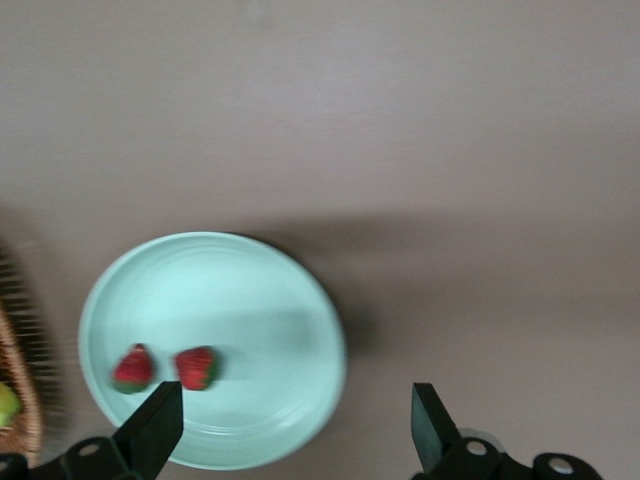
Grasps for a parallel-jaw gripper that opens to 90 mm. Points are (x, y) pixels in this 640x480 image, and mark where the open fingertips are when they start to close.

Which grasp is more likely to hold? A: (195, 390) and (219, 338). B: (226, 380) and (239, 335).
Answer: A

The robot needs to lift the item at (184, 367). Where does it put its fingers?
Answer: [[171, 343], [221, 388]]

